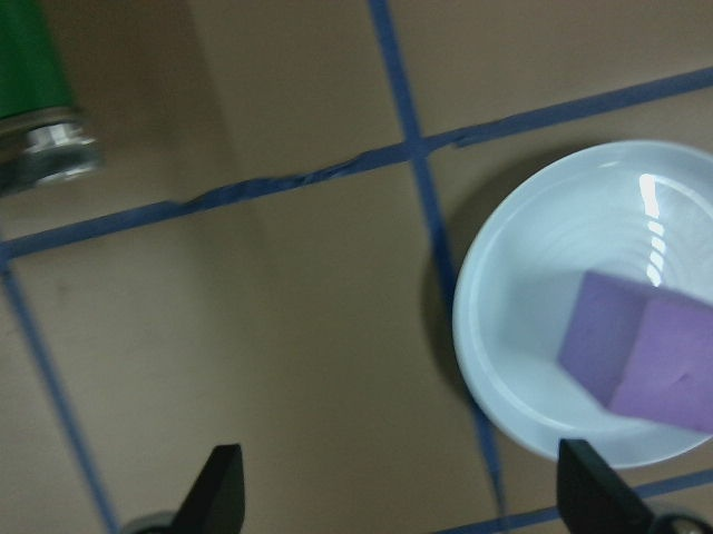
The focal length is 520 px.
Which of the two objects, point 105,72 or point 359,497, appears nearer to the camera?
point 105,72

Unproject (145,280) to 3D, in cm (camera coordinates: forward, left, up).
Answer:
(29.5, 12.4, -0.8)

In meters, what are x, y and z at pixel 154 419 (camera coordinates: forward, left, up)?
(0.314, 0.126, -0.094)

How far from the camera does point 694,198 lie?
28.5cm

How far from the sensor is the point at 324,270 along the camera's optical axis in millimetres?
295

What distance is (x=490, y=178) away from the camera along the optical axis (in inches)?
11.28

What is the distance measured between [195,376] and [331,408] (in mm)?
84

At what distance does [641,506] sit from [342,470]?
0.237 meters

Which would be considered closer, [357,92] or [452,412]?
[357,92]

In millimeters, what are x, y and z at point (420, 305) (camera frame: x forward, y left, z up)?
(301, -35, -23)

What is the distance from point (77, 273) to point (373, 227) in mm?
171

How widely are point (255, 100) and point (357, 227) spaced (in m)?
0.087

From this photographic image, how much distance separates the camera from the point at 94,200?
0.935 feet

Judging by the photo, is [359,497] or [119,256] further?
[359,497]

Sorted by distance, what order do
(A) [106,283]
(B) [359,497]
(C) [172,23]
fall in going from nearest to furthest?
(C) [172,23] < (A) [106,283] < (B) [359,497]

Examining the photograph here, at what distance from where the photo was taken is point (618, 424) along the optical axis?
31.4cm

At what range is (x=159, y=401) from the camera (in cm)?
31.1

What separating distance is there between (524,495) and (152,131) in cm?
31.4

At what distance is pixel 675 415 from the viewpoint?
25.8 cm

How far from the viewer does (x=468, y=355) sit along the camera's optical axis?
0.295 metres

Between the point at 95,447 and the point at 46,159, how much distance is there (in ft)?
0.635

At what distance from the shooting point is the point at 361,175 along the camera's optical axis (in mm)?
284

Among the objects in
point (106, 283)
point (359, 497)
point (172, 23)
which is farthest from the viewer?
point (359, 497)
